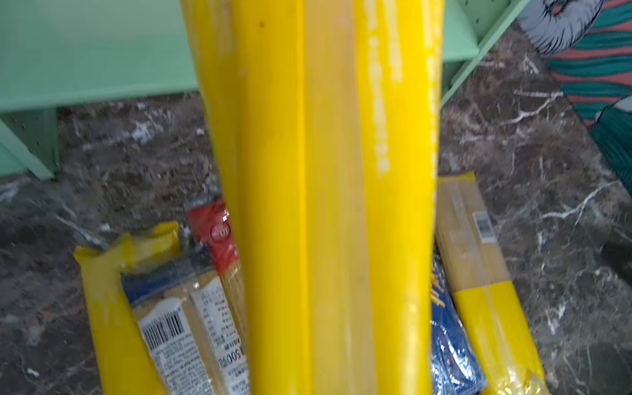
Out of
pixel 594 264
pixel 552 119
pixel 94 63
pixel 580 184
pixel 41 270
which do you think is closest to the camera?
pixel 94 63

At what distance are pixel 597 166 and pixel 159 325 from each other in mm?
679

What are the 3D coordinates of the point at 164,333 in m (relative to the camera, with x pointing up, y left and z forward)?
(-0.106, 0.125, 0.301)

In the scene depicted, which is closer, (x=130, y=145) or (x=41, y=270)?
(x=41, y=270)

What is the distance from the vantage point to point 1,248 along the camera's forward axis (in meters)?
0.348

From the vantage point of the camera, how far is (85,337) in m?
0.335

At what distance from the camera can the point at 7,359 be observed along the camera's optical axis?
1.048 ft

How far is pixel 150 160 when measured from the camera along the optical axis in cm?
40.7

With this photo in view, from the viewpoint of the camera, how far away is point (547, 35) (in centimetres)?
68.0

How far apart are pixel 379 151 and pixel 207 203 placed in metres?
0.372

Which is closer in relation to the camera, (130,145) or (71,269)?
(71,269)

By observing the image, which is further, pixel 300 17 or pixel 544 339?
pixel 544 339

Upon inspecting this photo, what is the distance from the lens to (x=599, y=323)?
1.437ft

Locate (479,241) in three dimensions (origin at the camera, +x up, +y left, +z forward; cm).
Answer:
(-5.1, -20.7, 41.6)

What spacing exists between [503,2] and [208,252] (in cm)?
40.8

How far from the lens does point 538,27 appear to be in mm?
691

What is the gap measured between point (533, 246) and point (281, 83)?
0.524 metres

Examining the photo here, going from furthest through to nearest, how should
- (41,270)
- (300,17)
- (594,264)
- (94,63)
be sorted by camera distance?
(594,264)
(41,270)
(94,63)
(300,17)

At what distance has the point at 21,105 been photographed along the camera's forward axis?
0.277m

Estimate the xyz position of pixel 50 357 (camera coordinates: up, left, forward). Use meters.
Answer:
(-0.131, 0.232, 0.325)

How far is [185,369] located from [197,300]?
0.050m

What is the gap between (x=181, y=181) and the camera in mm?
404

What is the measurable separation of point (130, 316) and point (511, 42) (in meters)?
0.736
